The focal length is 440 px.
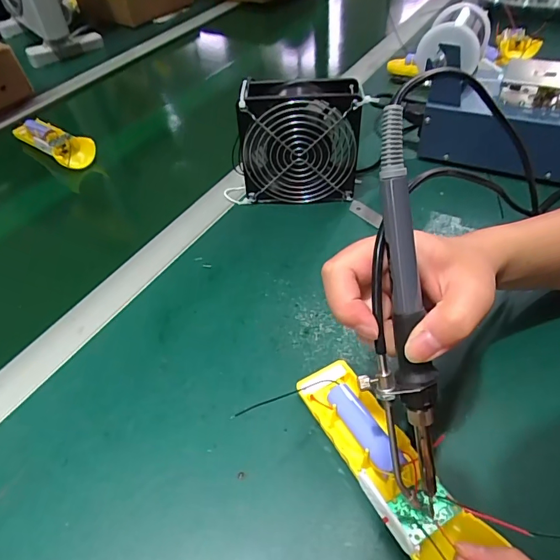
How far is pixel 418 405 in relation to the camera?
22.4cm

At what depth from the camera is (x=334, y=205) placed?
48.6cm

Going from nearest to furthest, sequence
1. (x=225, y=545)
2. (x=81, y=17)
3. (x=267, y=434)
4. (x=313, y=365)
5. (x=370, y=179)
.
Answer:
(x=225, y=545), (x=267, y=434), (x=313, y=365), (x=370, y=179), (x=81, y=17)

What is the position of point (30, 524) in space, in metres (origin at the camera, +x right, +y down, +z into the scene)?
(-0.164, 0.160, 0.286)

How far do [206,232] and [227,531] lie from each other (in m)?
0.29

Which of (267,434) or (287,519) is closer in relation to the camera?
(287,519)

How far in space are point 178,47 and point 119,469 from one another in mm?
1113

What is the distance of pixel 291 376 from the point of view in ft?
1.12

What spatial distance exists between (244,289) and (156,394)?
124mm

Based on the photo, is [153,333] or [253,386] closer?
[253,386]

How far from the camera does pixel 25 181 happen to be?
2.562 ft

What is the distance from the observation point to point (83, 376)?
0.35 m

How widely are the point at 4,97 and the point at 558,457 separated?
845 mm

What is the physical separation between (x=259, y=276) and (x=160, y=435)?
0.17 metres

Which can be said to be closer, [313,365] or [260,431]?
[260,431]

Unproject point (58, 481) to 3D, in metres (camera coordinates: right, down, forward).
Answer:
(-0.154, 0.140, 0.303)

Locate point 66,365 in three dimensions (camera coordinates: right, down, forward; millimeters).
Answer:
(-177, 71, 362)

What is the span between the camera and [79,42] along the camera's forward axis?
2.801 feet

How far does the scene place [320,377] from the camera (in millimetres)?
328

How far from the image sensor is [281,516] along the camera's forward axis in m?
0.28

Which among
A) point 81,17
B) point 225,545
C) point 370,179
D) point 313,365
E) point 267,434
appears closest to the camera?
point 225,545

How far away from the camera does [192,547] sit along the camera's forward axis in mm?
271

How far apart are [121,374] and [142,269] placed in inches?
4.72
